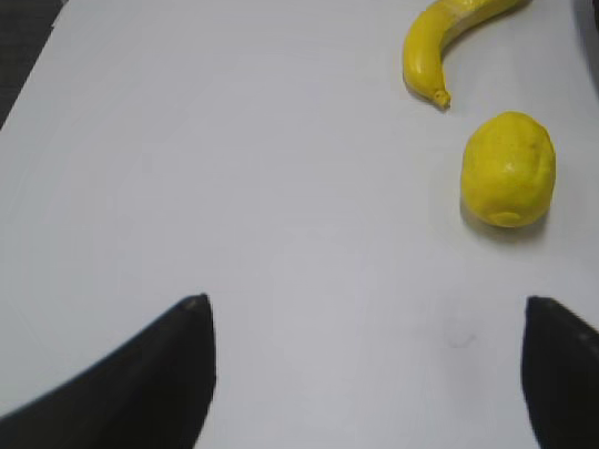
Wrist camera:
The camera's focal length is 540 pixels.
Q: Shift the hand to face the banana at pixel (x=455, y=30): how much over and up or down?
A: 82 mm to the right, 36 mm up.
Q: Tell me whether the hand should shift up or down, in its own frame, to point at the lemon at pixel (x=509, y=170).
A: Down.
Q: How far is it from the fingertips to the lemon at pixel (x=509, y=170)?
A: About 251 mm.
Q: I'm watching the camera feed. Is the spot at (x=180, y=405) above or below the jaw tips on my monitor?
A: Below.
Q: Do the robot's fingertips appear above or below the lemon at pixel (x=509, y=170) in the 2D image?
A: Below.
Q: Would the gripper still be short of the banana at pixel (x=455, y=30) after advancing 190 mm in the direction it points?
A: Yes.
